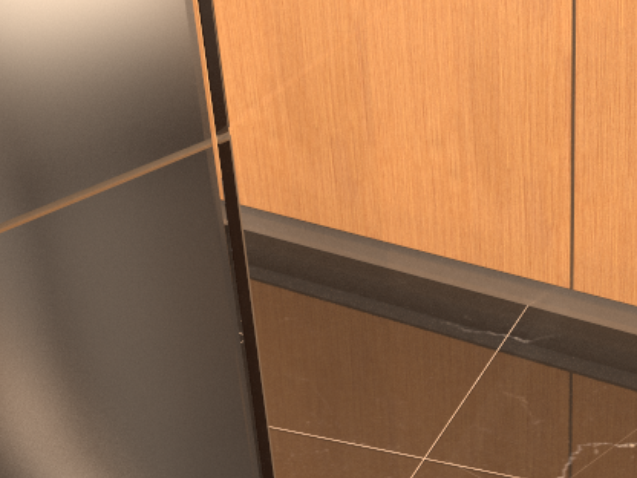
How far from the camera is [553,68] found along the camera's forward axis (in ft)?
4.04

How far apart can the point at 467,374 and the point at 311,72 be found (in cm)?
36

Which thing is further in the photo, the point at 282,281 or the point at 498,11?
the point at 282,281

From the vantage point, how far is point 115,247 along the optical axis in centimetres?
150

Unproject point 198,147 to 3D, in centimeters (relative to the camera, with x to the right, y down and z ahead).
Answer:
(-13, -10, 155)

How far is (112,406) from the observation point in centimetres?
156

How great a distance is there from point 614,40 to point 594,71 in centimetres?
4

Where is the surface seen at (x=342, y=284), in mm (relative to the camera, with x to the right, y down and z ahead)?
(27, 51, 1515)

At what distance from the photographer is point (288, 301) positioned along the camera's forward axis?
5.18ft

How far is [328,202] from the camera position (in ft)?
4.84

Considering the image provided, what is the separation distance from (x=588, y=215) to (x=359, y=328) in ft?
1.15

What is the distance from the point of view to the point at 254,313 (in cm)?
163

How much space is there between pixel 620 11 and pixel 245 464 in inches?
32.8

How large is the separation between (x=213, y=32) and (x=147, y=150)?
0.48 feet

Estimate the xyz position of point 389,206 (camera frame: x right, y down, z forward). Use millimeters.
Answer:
(75, -34, 1423)

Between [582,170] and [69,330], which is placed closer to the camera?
[582,170]

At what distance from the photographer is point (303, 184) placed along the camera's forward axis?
4.88 feet

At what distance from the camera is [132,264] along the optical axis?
5.01 ft

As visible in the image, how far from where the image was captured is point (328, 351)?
1575 mm

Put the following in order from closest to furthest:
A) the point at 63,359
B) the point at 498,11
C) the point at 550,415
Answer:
the point at 498,11, the point at 550,415, the point at 63,359

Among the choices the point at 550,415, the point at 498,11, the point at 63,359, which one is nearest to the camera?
the point at 498,11

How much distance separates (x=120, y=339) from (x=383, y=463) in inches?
13.4

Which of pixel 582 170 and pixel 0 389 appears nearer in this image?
pixel 582 170
